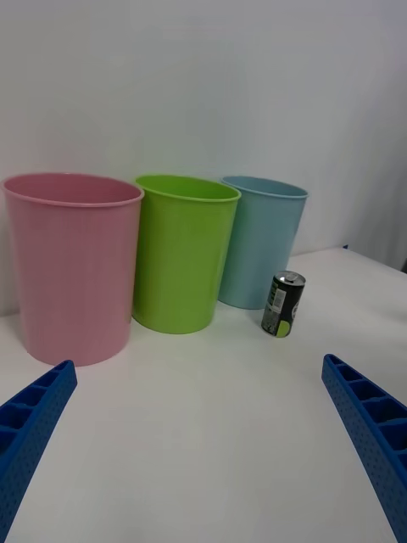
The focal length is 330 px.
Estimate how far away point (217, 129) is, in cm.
61.0
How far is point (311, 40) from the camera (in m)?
0.647
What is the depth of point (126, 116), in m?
0.505
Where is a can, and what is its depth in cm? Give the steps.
Location: (283, 300)
Opposite edges: (272, 334), (292, 272)
Size in the image = sqrt((292 - 272)^2 + (334 - 272)^2) = 65 px
Actual size ≈ 10.8 cm
Distance from the camera = focal length * actual size / size in the image = 330 * 10.8 / 65 = 54.8 cm
